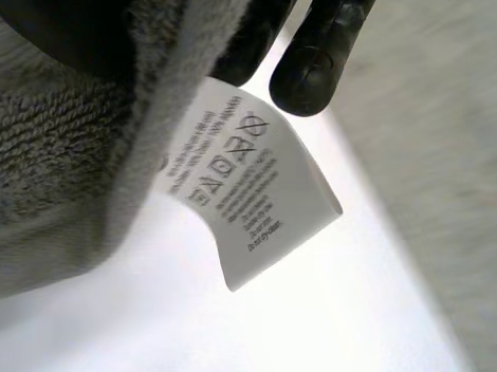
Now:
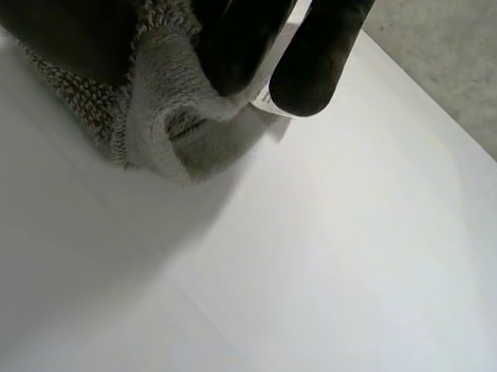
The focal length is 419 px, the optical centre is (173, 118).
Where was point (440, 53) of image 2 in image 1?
[439, 252]
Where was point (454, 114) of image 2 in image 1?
[438, 313]
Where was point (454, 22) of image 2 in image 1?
[459, 230]
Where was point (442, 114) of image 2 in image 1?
[421, 314]
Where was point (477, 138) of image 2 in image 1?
[455, 345]
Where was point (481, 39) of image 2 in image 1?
[482, 257]
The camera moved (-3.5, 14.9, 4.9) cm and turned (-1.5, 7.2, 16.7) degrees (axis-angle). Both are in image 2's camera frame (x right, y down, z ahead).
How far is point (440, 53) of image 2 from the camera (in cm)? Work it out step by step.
Same point in image 1: (439, 252)
Lens distortion: small
Corrected for the turn = (439, 252) rotated by (1.5, -7.2, -16.7) degrees = (393, 163)
Disparity in y = 163 - 53 = 110 px
Pixels from centre = 163 - 118 = 45 px
Depth = (focal length * move down - pixels from centre * move ahead) / disparity = (419 * 14.9 - 45 * 4.9) / 110 = (6243.1 - 220.5) / 110 = 6022.6 / 110 = 54.8 cm
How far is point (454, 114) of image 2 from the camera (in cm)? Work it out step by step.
Same point in image 1: (438, 313)
Lens distortion: small
Corrected for the turn = (438, 313) rotated by (1.5, -7.2, -16.7) degrees = (406, 217)
Disparity in y = 217 - 114 = 103 px
Pixels from centre = 217 - 118 = 99 px
Depth = (focal length * move down - pixels from centre * move ahead) / disparity = (419 * 14.9 - 99 * 4.9) / 103 = (6243.1 - 485.1) / 103 = 5758 / 103 = 55.9 cm
